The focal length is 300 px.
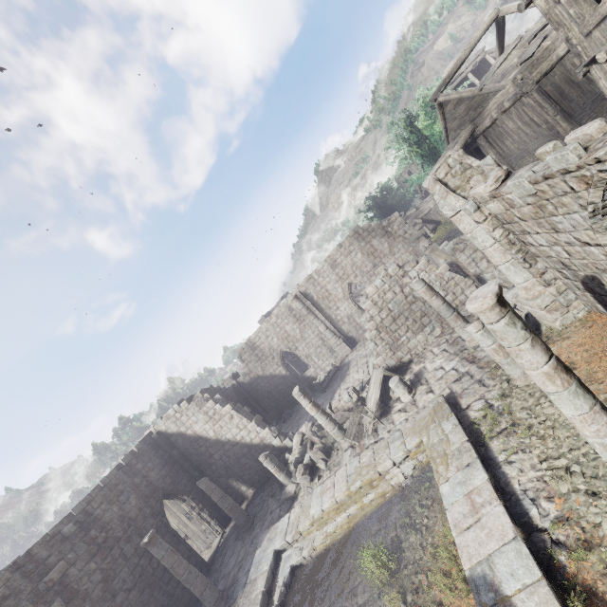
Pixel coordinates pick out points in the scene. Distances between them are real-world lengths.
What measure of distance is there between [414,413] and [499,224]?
6.67 metres

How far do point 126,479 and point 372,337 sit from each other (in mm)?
14318

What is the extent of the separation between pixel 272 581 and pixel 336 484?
373 cm

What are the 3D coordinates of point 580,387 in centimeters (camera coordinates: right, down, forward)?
(445, 135, 487)

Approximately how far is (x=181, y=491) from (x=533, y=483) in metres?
17.0

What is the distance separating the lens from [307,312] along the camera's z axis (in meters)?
24.8

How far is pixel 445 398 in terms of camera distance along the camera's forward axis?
10.1 m

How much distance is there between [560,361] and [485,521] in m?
3.57

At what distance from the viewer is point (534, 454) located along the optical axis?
6625 millimetres

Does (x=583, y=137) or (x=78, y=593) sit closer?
(x=583, y=137)

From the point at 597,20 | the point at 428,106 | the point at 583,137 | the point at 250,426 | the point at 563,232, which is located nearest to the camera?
the point at 583,137

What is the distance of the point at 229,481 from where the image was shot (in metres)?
18.0

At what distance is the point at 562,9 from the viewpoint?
30.3 feet

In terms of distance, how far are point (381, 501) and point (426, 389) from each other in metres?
4.46

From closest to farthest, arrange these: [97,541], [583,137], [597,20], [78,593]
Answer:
[583,137], [597,20], [78,593], [97,541]

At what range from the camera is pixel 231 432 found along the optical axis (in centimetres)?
1739

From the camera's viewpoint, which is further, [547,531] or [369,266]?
[369,266]

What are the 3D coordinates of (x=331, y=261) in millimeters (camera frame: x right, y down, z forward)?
(2250, -3394, 24406)

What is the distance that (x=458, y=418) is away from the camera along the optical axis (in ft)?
30.1

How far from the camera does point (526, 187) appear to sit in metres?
6.08

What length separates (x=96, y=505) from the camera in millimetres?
13656

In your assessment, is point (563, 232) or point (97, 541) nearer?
point (563, 232)

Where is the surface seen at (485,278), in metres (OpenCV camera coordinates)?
(8.08, -1.12, 13.51)
